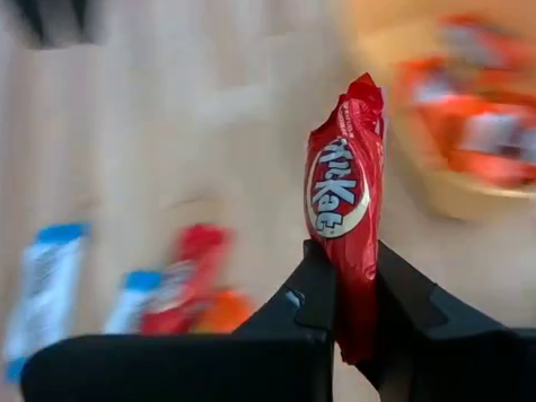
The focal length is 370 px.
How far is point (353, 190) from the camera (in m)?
0.093
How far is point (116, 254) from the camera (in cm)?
24.7
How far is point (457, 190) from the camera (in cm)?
20.3
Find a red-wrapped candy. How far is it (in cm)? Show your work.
Position in the image: (345, 149)
Edge pixels: (307, 216), (379, 219)
Size in the image = √((379 - 307)² + (219 - 216)²) = 72 px
Physical size ≈ 1.8 cm
Distance from the camera = focal length × physical size / size in the image = 370 × 1.8 / 72 = 9.2 cm
